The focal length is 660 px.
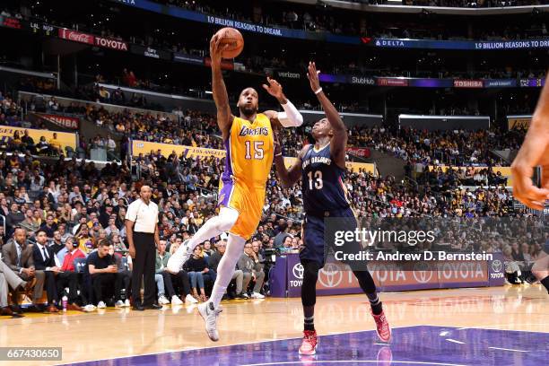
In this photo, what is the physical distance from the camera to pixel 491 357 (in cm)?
606

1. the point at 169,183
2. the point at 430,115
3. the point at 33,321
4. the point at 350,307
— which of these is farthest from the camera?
the point at 430,115

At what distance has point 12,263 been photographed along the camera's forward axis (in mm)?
11141

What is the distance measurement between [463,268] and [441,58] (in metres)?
31.0

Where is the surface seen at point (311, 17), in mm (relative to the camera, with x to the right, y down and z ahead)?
(2451, -10895, 43344)

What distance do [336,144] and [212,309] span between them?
216 cm

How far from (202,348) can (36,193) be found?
1166 cm

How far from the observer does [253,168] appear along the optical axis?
6836 millimetres

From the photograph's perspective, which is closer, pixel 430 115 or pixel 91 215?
pixel 91 215

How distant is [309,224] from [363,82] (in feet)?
118

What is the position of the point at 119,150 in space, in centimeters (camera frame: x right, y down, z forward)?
(-578, -122, 2458)

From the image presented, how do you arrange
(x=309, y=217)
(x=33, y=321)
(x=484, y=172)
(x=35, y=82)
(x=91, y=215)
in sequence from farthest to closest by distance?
(x=484, y=172) > (x=35, y=82) > (x=91, y=215) > (x=33, y=321) > (x=309, y=217)

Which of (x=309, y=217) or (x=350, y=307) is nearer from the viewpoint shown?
(x=309, y=217)

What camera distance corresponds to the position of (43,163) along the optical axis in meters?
19.7

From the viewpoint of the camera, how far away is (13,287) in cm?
1077

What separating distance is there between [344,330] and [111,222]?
7.81 m

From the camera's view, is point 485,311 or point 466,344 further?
point 485,311

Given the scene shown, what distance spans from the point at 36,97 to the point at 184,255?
2205cm

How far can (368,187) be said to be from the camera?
28969mm

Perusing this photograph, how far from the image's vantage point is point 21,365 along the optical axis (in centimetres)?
589

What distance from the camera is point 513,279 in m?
20.2

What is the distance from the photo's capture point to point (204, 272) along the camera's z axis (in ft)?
45.5

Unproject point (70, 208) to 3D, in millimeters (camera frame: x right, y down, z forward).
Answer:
(-4826, 605, 15570)
